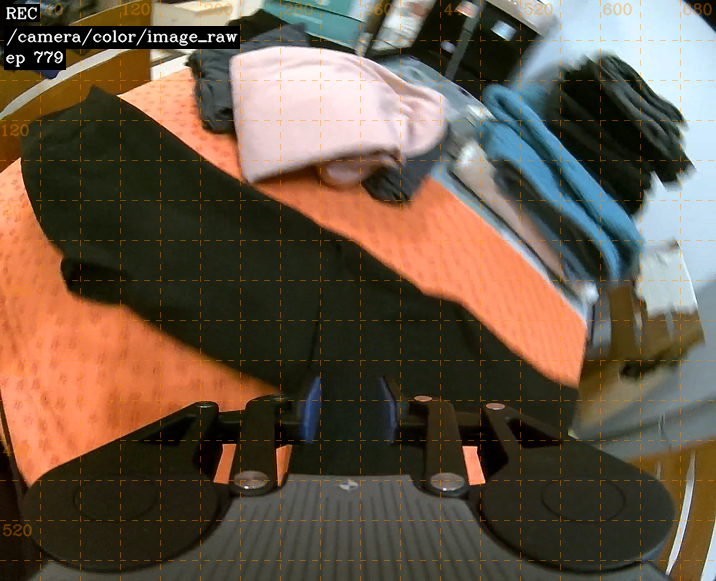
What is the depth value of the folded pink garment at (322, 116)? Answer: 30.4 centimeters.
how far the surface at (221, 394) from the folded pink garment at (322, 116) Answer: 28.0 centimeters.
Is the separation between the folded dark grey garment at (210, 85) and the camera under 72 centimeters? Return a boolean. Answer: True
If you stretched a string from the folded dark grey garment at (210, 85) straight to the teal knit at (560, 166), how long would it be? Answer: 46.9 centimeters.
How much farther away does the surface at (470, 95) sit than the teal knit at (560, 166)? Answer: 35.9 centimeters.
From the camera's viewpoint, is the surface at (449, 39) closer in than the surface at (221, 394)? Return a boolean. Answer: False
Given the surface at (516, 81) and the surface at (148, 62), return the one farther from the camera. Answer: The surface at (516, 81).
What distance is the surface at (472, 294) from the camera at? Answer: 37.8 centimeters.
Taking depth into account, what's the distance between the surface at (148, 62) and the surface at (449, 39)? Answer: 75.5 centimeters.
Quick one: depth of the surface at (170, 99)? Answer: 37.2 centimeters.
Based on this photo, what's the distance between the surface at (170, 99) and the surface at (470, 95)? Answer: 71.4 centimeters.
